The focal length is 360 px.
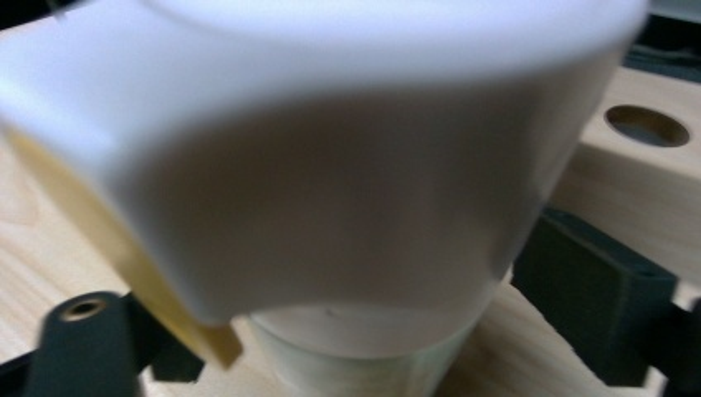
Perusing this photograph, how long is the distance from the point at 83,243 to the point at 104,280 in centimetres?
3.7

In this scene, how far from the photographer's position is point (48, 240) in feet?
0.73

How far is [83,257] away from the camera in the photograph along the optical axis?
21.3 centimetres

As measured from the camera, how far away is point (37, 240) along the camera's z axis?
222 millimetres

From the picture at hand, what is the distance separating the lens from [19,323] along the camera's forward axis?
0.18m

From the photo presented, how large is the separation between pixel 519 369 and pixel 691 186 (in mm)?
143

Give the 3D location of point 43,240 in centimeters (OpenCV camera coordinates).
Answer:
(-19.0, 2.6, 22.2)

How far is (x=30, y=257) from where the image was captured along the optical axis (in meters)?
0.21

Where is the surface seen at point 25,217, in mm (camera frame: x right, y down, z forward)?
(-213, 13, 234)

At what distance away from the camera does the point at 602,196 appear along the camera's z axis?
20.6 centimetres

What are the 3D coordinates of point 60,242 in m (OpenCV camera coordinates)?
(-0.180, 0.027, 0.221)

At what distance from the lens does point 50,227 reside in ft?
0.75

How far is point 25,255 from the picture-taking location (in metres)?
0.21

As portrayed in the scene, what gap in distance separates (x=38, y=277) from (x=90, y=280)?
0.101 ft

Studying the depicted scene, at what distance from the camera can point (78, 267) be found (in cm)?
20.9
